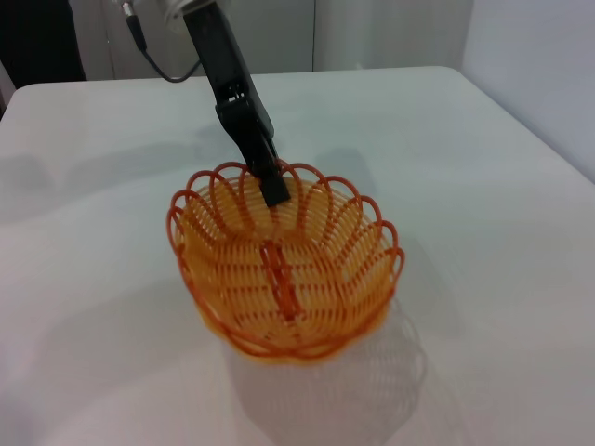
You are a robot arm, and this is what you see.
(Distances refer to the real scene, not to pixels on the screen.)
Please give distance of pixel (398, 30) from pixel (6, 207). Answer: Estimated: 81.5 centimetres.
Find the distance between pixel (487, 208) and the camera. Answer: Depth: 54.3 centimetres.
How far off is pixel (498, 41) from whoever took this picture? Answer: About 74.0 centimetres from the camera.
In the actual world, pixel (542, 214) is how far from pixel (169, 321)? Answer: Looks like 36.1 centimetres.
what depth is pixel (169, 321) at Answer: The camera is 40.2 centimetres from pixel (169, 321).
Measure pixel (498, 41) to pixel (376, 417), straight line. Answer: Looks like 57.1 centimetres.
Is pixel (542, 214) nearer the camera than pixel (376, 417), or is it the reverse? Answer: pixel (376, 417)
